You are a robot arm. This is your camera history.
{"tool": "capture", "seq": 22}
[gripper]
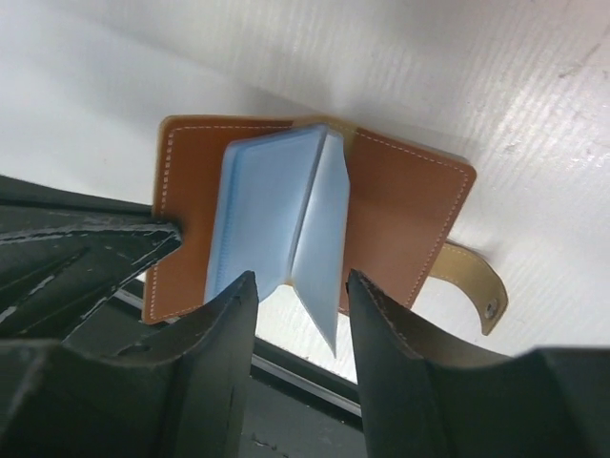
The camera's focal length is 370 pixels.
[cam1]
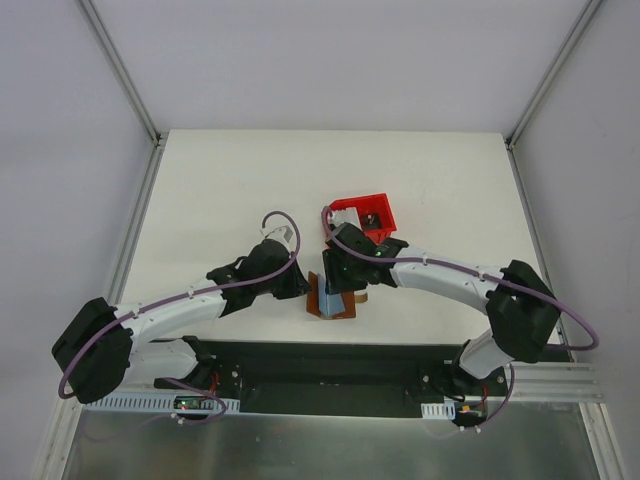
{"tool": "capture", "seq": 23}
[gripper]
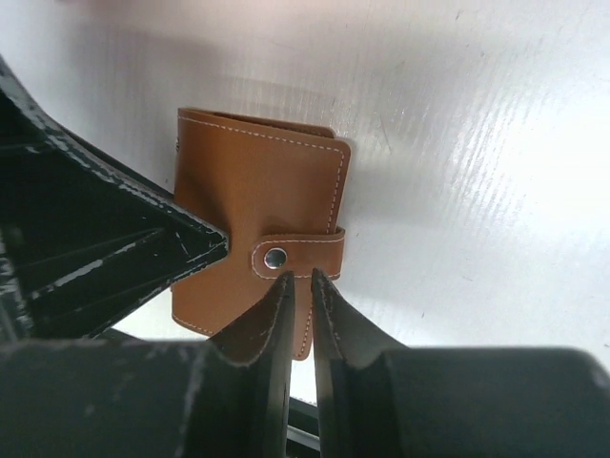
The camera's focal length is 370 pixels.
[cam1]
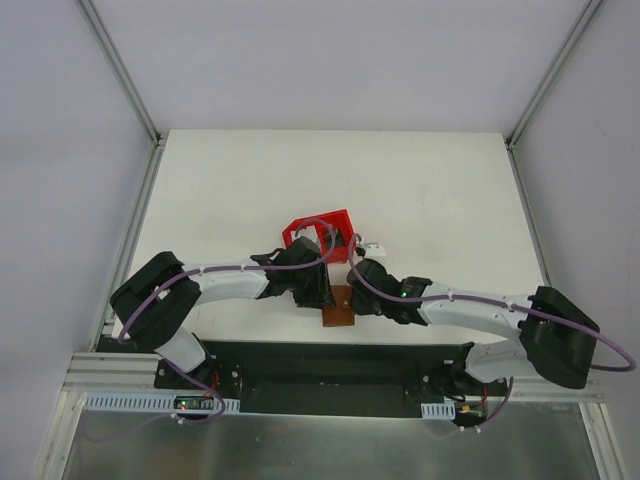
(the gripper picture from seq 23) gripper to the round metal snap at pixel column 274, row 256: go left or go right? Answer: Left.
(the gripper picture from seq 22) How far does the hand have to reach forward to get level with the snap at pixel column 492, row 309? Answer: 5mm.
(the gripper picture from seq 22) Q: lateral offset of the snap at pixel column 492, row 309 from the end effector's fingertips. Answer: 92mm right.
